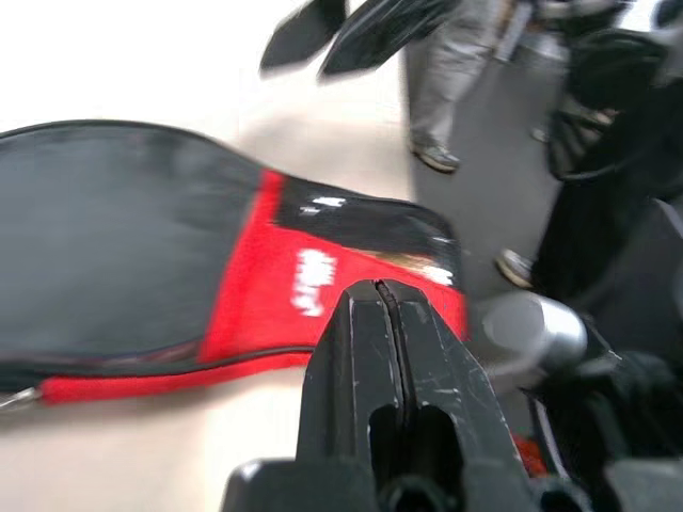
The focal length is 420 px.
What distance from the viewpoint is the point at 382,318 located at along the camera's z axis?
7.3 cm

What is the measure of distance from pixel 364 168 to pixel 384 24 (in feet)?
0.422

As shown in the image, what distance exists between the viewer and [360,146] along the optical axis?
13.38 inches

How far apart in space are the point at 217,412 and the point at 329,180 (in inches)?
6.62

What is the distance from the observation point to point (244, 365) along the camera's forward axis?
18.4 cm

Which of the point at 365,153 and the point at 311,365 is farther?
the point at 365,153

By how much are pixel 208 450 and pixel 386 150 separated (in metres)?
0.260

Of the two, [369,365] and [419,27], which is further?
[419,27]

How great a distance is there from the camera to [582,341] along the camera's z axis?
39.0 centimetres

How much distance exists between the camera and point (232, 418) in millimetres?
179

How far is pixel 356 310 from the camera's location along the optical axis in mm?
74

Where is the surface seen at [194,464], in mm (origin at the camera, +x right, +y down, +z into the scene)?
(-58, 82, 166)

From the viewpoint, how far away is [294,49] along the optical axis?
23.9 centimetres

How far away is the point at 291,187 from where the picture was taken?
0.843ft

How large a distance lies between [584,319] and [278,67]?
0.389 m

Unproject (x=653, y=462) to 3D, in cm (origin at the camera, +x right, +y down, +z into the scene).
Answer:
(4.0, 2.6, 5.2)

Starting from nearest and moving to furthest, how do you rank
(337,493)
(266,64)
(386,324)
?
(337,493)
(386,324)
(266,64)

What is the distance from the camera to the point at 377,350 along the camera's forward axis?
0.067 m

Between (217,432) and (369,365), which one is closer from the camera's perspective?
(369,365)

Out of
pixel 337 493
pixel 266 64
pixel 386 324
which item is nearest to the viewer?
pixel 337 493

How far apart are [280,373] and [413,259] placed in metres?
0.094

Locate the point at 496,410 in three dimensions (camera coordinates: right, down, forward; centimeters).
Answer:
(2.3, 2.2, 6.0)

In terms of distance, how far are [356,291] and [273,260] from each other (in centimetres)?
13.6
